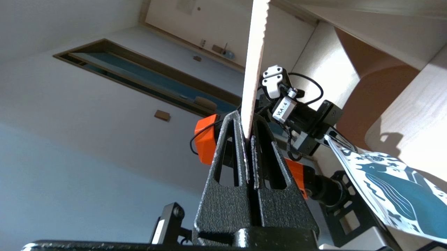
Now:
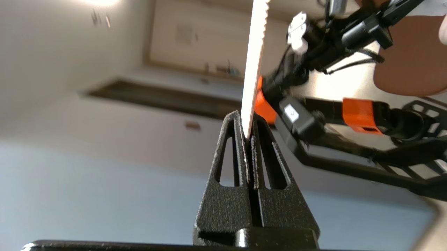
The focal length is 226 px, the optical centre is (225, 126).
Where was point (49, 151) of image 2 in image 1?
[2, 125]
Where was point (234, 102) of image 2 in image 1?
[216, 92]
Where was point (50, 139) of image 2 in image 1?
[6, 110]
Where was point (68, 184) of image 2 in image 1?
[20, 158]
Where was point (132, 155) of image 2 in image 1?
[88, 142]
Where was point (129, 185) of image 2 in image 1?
[80, 170]
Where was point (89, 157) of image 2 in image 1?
[44, 138]
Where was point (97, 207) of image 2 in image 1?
[47, 183]
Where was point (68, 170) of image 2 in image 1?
[20, 146]
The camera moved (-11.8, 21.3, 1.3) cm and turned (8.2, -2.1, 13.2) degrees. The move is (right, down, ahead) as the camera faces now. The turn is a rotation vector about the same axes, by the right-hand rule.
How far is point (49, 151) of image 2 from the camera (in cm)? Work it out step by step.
Match in image 1: (2, 125)
Lens distortion: small
With the camera's turn undone = (2, 125) rotated by (-8.2, 2.1, -13.2) degrees = (22, 207)
Disparity in y = 207 − 151 = 56 px
Pixels from centre = 207 − 126 = 81 px
Depth = (focal length × move down − pixels from centre × move ahead) ÷ disparity = (226 × 21.3 − 81 × 1.3) ÷ 56 = (4813.8 − 105.3) ÷ 56 = 4708.5 ÷ 56 = 84.1 cm
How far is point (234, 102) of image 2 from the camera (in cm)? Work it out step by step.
Match in image 1: (216, 92)
Lens distortion: small
With the camera's turn undone = (216, 92) rotated by (-8.2, 2.1, -13.2) degrees = (221, 126)
Disparity in y = 126 − 102 = 24 px
Pixels from centre = 126 − 126 = 0 px
Depth = (focal length × move down − pixels from centre × move ahead) ÷ disparity = (226 × 21.3 − 0 × 1.3) ÷ 24 = (4813.8 − 0) ÷ 24 = 4813.8 ÷ 24 = 200.6 cm
